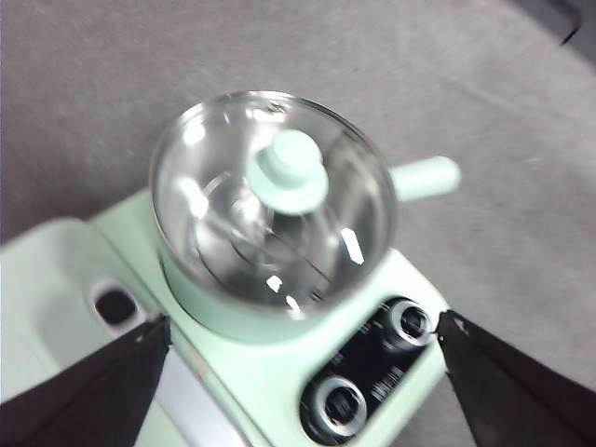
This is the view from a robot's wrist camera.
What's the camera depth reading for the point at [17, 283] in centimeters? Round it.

26 cm

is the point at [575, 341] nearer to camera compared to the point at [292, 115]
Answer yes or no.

No

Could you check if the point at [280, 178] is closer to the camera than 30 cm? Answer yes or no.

Yes

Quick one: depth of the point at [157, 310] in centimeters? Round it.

28 cm

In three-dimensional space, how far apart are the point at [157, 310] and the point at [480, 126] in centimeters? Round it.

47 cm

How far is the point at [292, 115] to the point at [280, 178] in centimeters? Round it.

9 cm

